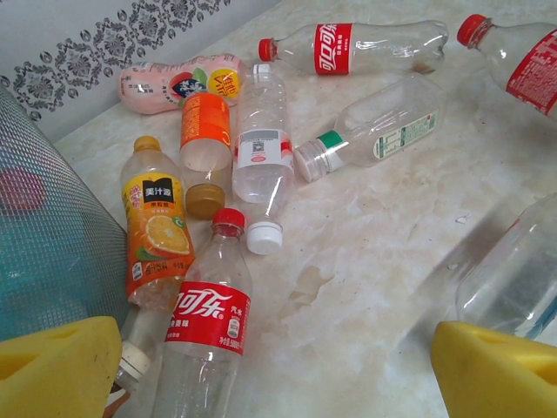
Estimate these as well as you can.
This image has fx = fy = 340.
camera to pixel (140, 323) distance pls
Measure in millimetres. 317
Estimate the camera's range to pixel (288, 372). Measure in millimetres. 275
So how far is pixel (352, 273) from pixel (341, 123)? Measure in millimetres. 158
I'd like the distance from the camera to pixel (486, 202). Measure in millimetres. 332
Please report the distance between the lens and pixel (145, 67). Measure in millimetres. 457
distance pixel (486, 202) and pixel (145, 67)
Measure in millimetres. 440
I need to know if pixel (352, 273) is closer than 700 mm to the camera. Yes or no? Yes
Tell me how far into the scene pixel (341, 123) sits, measured from the camera. Measure in millimetres. 363
